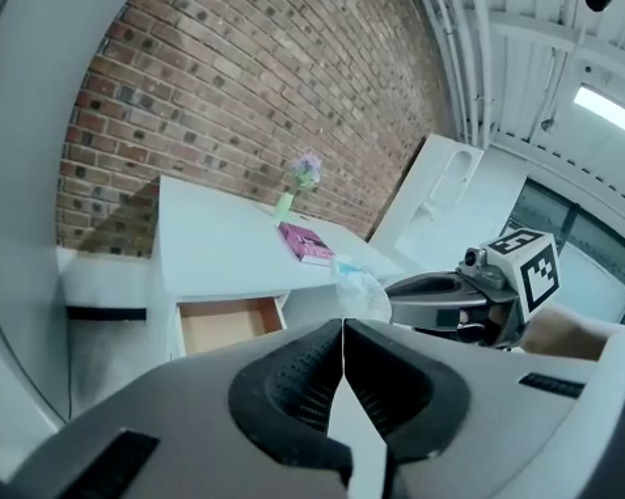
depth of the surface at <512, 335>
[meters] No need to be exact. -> approx. 0.14 m
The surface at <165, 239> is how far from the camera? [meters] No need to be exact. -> approx. 0.42 m
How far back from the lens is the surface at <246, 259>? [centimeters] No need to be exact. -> approx. 53 cm
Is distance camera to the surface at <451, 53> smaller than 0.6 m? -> no
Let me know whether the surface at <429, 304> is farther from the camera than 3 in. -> yes
